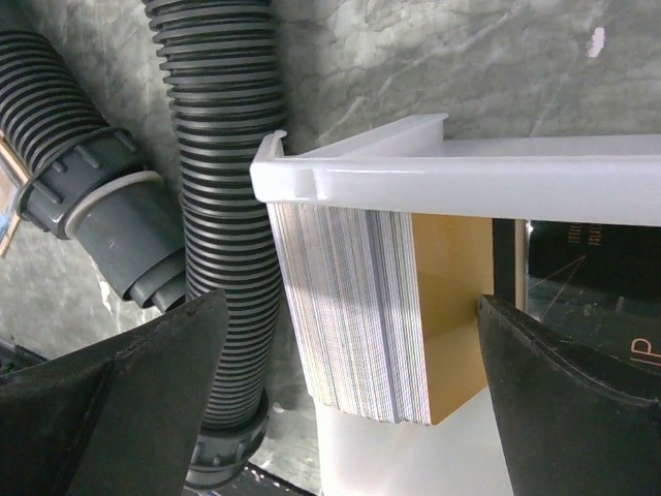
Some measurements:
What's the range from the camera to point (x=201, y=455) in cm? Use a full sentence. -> From the viewpoint of this photo, point (x=201, y=455) is 26.2 cm away.
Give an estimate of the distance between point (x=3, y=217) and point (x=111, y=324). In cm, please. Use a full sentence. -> The straight-line distance between point (x=3, y=217) and point (x=111, y=324) is 13.4 cm.
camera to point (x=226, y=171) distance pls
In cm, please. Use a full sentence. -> Measured from the camera, point (x=226, y=171) is 18.6 cm away.
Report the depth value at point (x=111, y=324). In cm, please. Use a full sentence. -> In camera coordinates, point (x=111, y=324) has a depth of 39.0 cm.
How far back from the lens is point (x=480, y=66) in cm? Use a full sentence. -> The distance from the camera to point (x=480, y=66) comes out to 14.6 cm.
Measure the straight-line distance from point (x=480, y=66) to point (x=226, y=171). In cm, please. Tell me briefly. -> Straight-line distance, point (x=480, y=66) to point (x=226, y=171): 10.5 cm.
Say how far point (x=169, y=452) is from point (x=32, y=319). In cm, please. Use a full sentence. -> A straight line from point (x=169, y=452) to point (x=32, y=319) would be 47.2 cm long.
